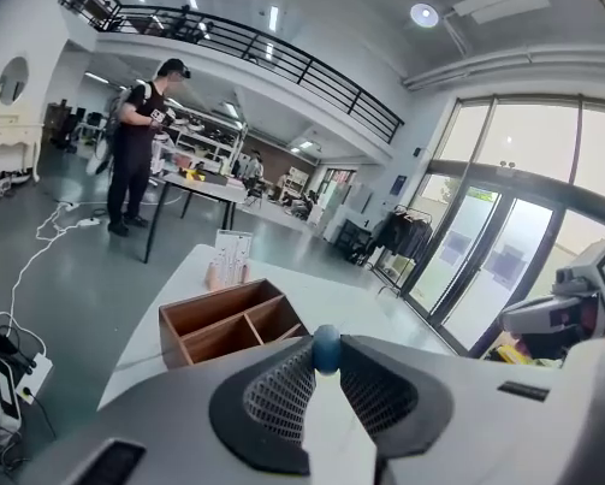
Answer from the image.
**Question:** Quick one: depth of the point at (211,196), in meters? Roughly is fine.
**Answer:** That's 1.28 meters.

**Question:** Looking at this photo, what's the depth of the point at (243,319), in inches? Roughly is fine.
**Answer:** Somewhere near 9 inches.

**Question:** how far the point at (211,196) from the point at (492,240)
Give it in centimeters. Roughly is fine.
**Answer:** Somewhere around 342 centimeters.

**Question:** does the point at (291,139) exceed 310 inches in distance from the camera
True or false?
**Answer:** false

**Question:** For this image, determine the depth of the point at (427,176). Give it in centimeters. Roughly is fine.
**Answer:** Looks like 319 centimeters.

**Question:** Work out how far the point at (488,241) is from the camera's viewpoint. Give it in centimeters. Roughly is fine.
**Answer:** Maybe 184 centimeters.

